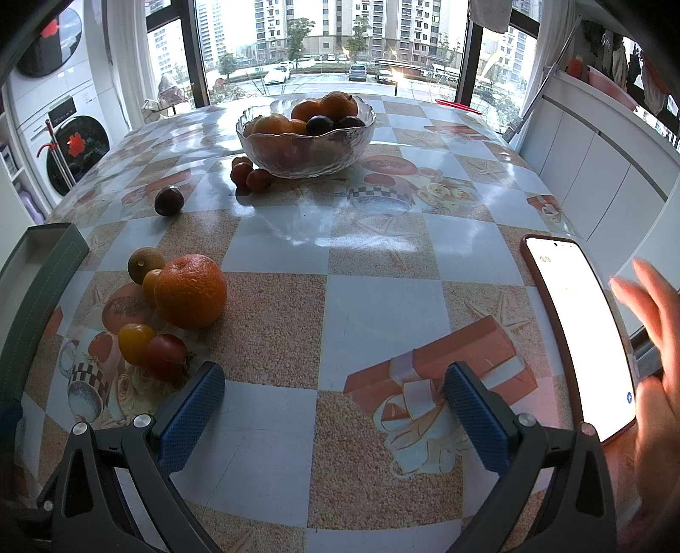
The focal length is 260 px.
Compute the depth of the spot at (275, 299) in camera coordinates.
13.6cm

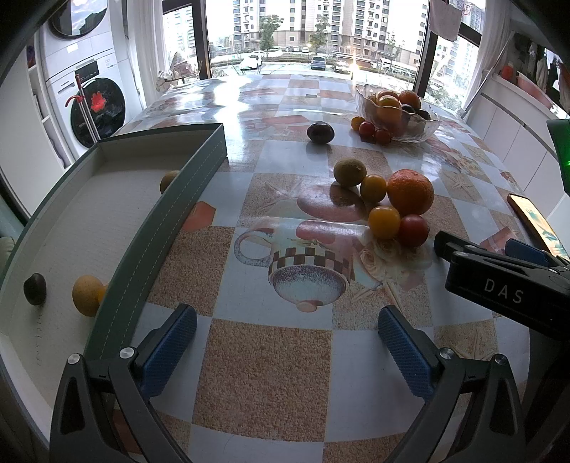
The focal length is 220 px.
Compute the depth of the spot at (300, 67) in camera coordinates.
228.3cm

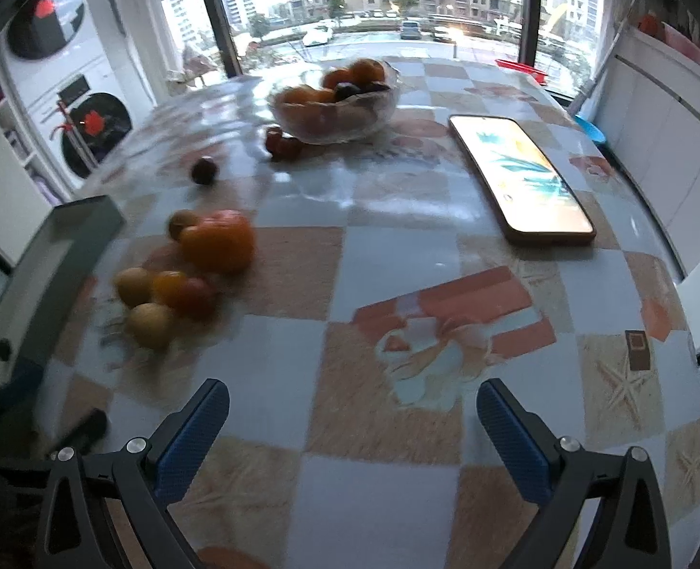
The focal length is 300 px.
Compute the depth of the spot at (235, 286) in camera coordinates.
16.3cm

